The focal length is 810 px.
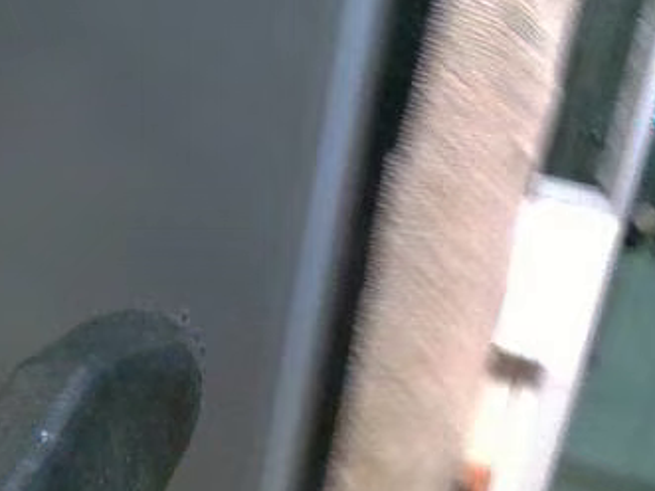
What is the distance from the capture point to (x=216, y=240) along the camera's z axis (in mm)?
244

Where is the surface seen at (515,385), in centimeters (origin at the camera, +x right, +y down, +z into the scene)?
(18.0, 13.6, 75.5)

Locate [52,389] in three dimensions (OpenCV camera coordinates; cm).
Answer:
(-2.4, 1.3, 7.3)

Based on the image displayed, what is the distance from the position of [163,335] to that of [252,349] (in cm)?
15.7

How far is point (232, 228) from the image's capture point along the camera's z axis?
9.53 inches

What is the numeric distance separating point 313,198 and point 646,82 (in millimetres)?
964

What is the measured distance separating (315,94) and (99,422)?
167mm

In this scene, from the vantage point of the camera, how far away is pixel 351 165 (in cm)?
23.2

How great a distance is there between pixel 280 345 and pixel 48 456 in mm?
179

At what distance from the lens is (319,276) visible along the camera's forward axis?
0.781 ft

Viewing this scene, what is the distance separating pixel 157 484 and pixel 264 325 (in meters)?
0.153

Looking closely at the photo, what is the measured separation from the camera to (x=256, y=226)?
240 millimetres

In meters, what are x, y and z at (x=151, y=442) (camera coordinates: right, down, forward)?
(-0.019, 0.021, 0.087)

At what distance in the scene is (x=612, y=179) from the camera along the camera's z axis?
110.5 centimetres

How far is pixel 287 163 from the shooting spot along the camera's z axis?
0.234 m

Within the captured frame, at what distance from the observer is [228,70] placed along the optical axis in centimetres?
23.5

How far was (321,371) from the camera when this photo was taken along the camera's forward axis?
24.6 centimetres

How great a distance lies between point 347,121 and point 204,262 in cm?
6.1
